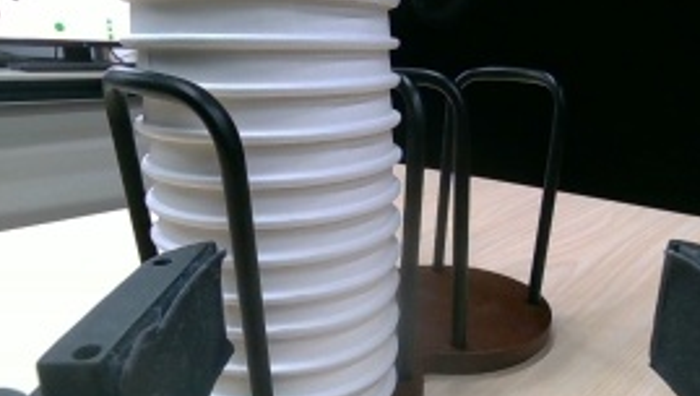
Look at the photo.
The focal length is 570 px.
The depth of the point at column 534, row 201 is 21.4 inches.
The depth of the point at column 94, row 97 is 54.7 inches.
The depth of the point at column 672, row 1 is 37.7 inches.
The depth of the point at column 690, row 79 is 37.2 inches.
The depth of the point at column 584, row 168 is 45.2 inches.
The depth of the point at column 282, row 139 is 6.2 inches.
